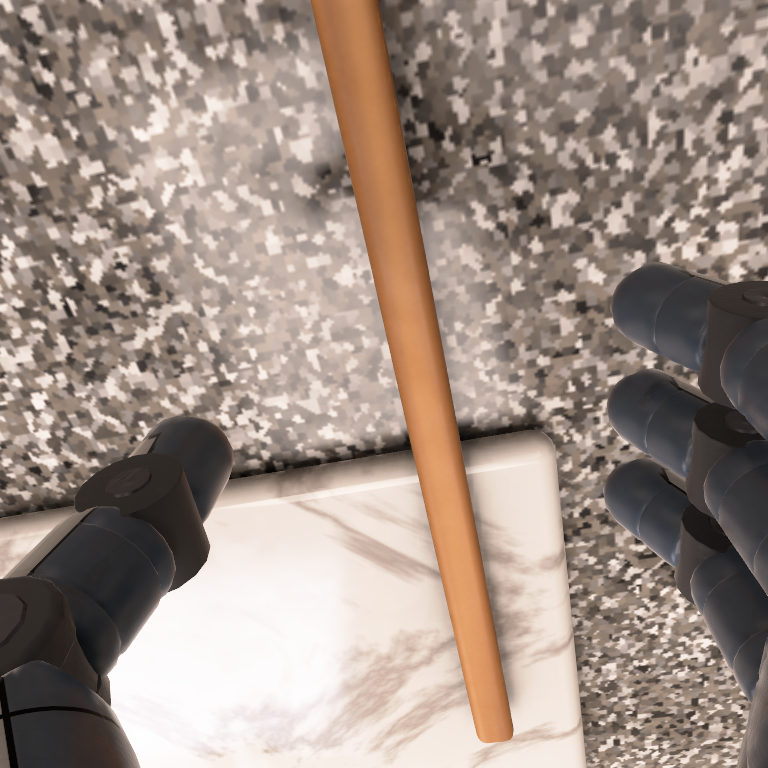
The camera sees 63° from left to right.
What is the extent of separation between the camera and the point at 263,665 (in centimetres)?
33.2

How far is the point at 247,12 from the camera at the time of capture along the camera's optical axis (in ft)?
0.664

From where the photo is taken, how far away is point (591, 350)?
0.259 meters

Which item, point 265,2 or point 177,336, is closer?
point 265,2

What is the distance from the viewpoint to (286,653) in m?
0.327

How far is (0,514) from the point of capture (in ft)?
1.009

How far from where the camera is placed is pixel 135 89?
214mm

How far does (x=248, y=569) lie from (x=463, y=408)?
0.425 feet

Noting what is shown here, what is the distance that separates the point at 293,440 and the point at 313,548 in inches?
2.07

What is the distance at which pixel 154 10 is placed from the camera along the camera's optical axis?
0.664ft

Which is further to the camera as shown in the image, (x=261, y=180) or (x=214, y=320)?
(x=214, y=320)

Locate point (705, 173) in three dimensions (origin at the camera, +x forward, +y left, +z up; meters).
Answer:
(0.224, -0.116, 0.076)

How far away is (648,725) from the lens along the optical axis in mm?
381

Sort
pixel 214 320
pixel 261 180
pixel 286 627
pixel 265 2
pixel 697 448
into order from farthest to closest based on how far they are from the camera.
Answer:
pixel 286 627 > pixel 214 320 > pixel 261 180 > pixel 265 2 > pixel 697 448

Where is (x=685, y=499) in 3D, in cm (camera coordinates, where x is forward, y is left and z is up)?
(12.6, -6.1, -2.3)

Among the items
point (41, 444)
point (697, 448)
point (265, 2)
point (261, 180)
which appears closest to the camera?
point (697, 448)

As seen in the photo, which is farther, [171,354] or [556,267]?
[171,354]

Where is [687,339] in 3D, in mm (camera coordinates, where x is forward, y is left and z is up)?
(103, -51, 7)

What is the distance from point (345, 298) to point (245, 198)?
0.175 feet

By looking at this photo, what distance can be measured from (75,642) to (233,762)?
348mm

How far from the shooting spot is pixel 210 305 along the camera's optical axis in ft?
0.827

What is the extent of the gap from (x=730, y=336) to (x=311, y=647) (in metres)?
0.286

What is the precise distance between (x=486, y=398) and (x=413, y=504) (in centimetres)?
5.7
